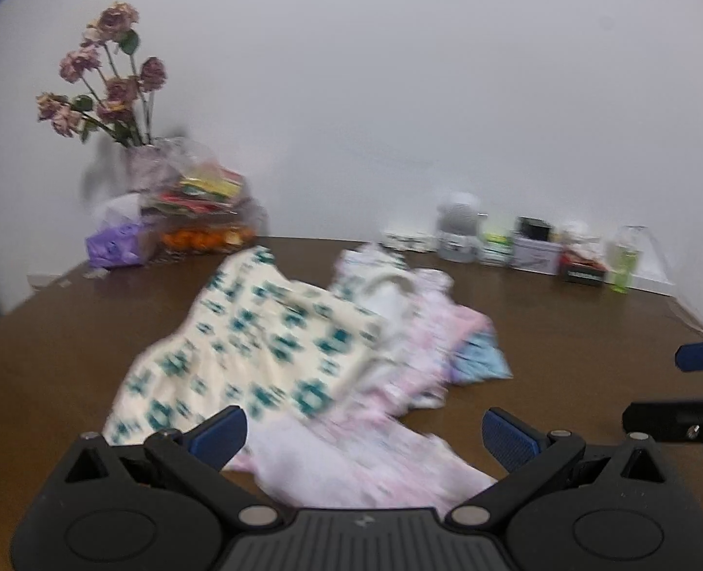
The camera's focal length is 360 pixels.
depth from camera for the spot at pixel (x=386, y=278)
About 34.5 centimeters
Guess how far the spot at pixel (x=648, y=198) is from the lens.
About 60.1 centimeters
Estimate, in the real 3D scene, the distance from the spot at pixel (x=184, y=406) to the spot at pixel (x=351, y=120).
About 60.3 centimeters
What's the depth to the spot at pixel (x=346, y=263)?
About 44.1 centimeters
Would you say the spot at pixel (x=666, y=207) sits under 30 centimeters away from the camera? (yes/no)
No
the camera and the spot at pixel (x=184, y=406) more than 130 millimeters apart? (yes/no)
Yes
